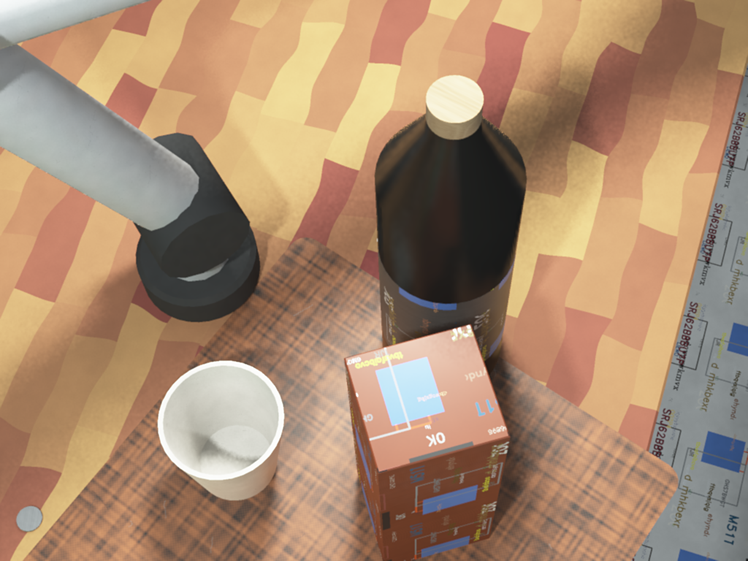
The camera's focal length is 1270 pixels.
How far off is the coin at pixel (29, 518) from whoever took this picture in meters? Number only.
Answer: 0.887
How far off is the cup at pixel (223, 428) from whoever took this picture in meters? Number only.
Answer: 0.911
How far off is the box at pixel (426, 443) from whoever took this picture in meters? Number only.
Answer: 0.690
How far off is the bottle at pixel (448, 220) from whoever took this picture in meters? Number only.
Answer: 0.706
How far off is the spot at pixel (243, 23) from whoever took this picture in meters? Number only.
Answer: 1.080
